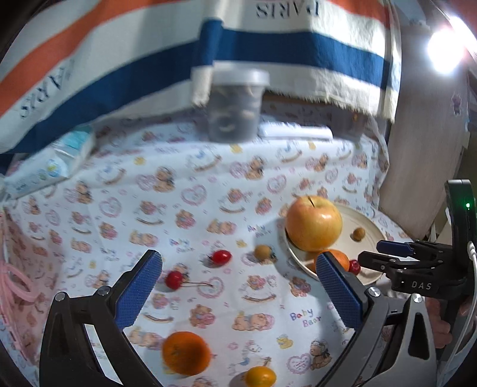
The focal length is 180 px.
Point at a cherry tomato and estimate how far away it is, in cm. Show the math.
Location: (221, 257)
Edge pixels: (214, 263), (227, 250)
Size in pixels = √((227 − 214)² + (263 − 250)²) = 18 px
True size ≈ 2.6 cm
Depth = focal length × true size ÷ size in pixels = 180 × 2.6 ÷ 18 = 26.0 cm
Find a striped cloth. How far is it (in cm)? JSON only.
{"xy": [337, 61], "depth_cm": 18.7}
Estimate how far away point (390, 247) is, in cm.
18.1
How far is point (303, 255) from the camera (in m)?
0.252
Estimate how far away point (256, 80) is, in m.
0.198
